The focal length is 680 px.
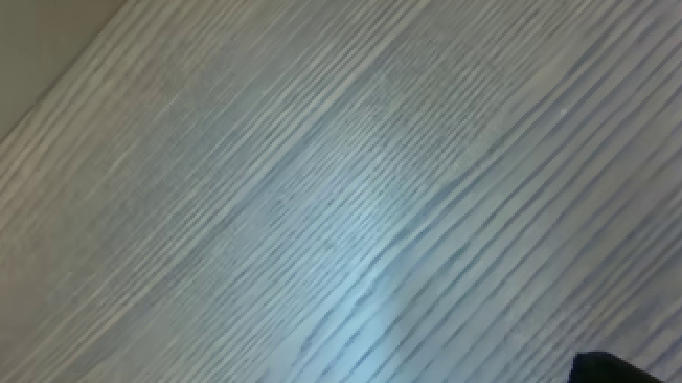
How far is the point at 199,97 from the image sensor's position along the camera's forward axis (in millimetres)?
455

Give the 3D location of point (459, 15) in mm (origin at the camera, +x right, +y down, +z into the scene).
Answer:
(72, -110, 432)

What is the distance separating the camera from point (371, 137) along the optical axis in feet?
1.421

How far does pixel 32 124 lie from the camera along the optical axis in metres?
0.473

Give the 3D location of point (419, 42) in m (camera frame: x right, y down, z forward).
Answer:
(0.048, -0.094, 0.435)

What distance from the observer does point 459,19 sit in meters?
0.432

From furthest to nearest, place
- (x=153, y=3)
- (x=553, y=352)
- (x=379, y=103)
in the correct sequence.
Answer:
(x=153, y=3)
(x=379, y=103)
(x=553, y=352)

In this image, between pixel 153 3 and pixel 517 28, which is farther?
pixel 153 3

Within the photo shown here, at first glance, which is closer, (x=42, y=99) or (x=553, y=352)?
(x=553, y=352)

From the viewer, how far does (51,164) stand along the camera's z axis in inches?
18.39

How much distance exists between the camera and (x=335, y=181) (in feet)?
1.421

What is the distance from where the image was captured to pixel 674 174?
15.92 inches

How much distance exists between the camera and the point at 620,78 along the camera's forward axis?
1.359ft

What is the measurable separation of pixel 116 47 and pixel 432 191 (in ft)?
0.799

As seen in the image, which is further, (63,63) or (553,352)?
(63,63)

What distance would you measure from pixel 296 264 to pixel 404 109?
118 millimetres

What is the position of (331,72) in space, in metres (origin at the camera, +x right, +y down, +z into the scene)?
(-0.007, -0.078, 0.442)

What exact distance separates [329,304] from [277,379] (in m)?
0.057

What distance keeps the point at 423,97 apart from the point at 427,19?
5.0 cm

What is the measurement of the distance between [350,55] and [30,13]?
0.210 m

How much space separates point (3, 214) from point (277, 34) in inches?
9.43

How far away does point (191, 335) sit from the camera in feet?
1.435

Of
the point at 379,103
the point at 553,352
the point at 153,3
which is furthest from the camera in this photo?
the point at 153,3
